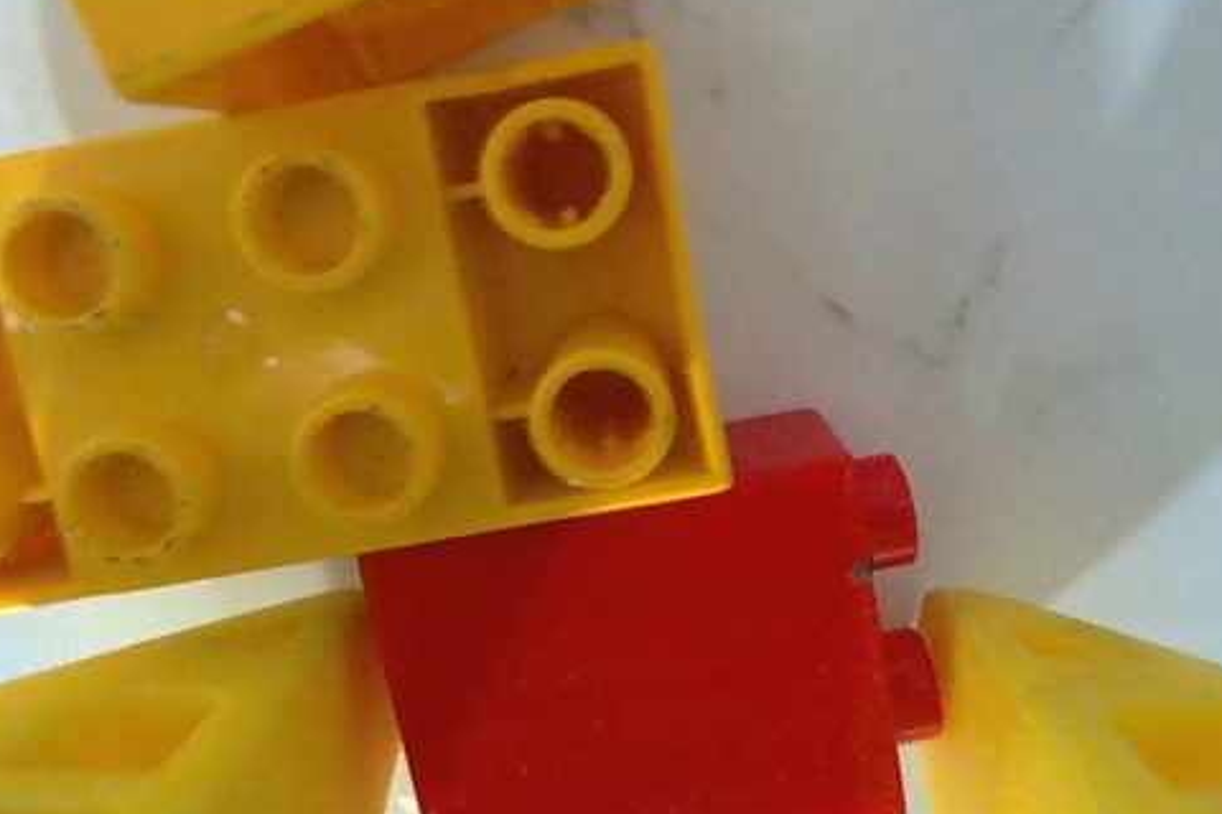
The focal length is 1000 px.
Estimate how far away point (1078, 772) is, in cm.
6.1
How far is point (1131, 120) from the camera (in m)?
0.085
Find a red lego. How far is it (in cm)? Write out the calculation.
Position in the image: (645, 688)
Opposite edges: (399, 715), (876, 609)
Apparent size = √((876 - 399)² + (715 - 609)²) = 489 px
True size ≈ 3.9 cm
Distance = focal length · true size / apparent size = 1000 · 3.9 / 489 = 8.0 cm
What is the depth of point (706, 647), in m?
0.079
